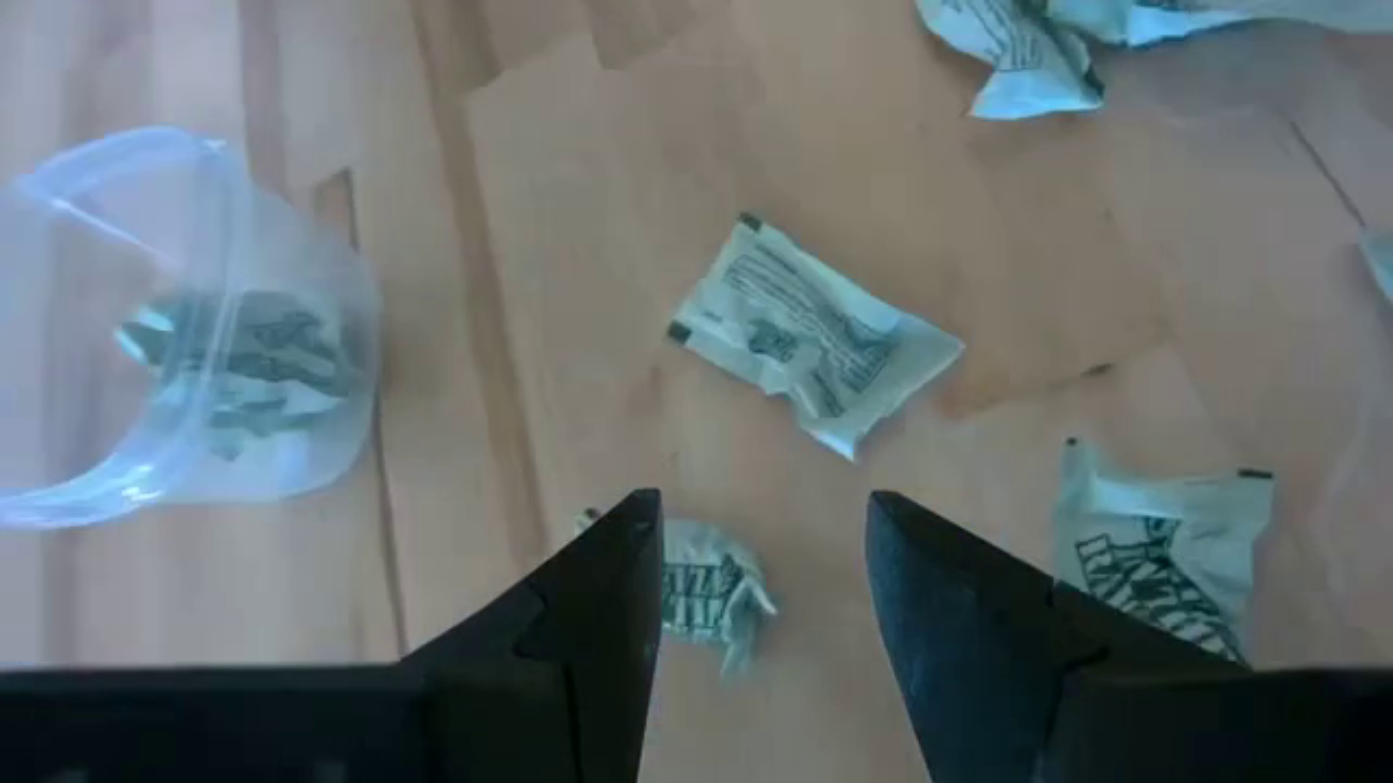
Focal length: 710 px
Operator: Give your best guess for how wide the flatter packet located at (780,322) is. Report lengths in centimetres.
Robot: 2.6 centimeters
